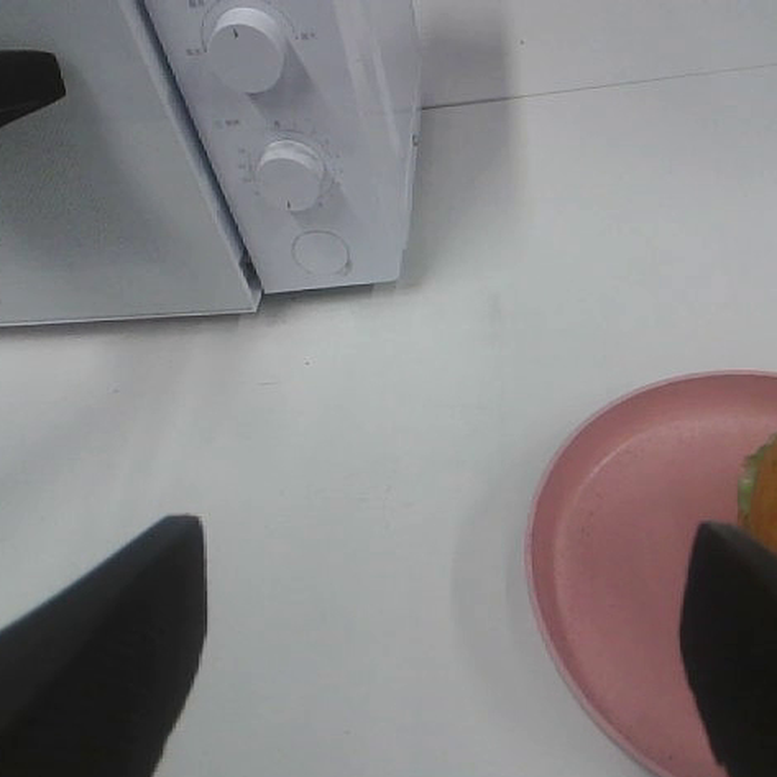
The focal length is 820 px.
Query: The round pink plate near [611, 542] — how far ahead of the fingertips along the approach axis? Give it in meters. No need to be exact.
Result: around 0.23m
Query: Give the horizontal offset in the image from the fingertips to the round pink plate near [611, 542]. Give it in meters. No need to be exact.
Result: right 0.08m
